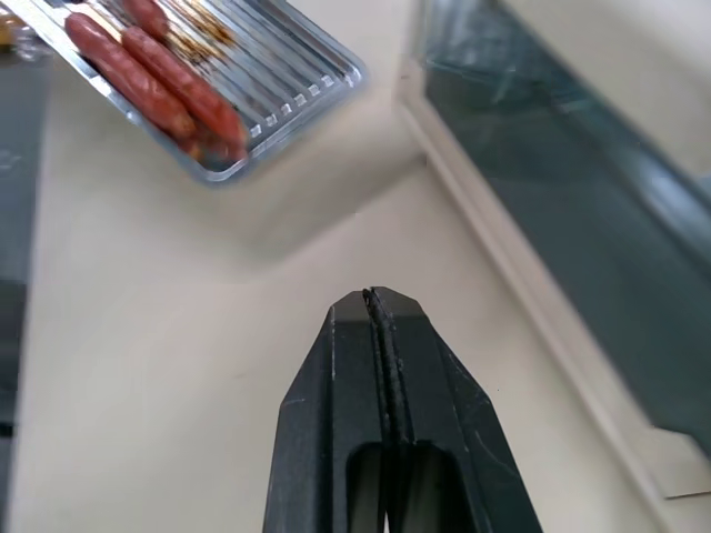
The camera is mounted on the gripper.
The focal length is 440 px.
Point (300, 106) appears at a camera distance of 283 mm.
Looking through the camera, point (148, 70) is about 260 mm away.
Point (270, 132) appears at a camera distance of 272 mm.
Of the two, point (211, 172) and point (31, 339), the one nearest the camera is point (31, 339).
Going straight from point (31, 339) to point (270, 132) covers 170 mm.
